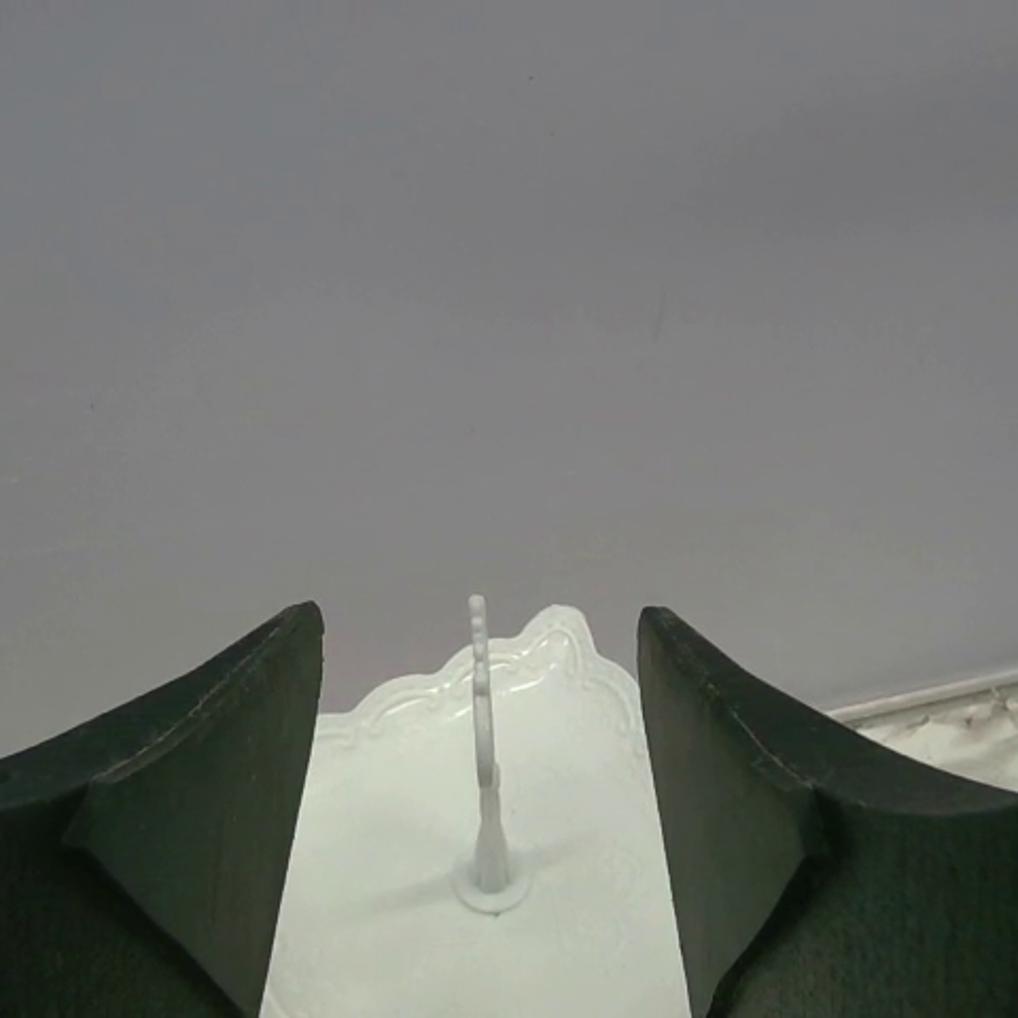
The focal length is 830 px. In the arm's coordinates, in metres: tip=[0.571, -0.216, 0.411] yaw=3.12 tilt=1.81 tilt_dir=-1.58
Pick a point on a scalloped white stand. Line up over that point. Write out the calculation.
Scalloped white stand: at (378, 938)
Going straight down, the gripper lands at: (467, 973)
Offset right in the image ≈ -0.026 m
Offset up in the image ≈ 0.009 m
Image right, in the arm's axes = (cos(yaw), sin(yaw)) = (cos(3.12), sin(3.12)) = (-1.000, 0.022)
Image up, in the arm's axes = (-sin(yaw), cos(yaw)) = (-0.022, -1.000)
Move = offset right · image right + offset up · image up = -0.026 · (-1.000, 0.022) + 0.009 · (-0.022, -1.000) = (0.026, -0.010) m
Target = tip + move = (0.571, -0.216) + (0.026, -0.010) = (0.597, -0.226) m
Length of the move = √(0.026² + (-0.010)²) = 0.028 m
Lined up to begin with (within 0.02 m)? 0.028 ≥ 0.02, so no
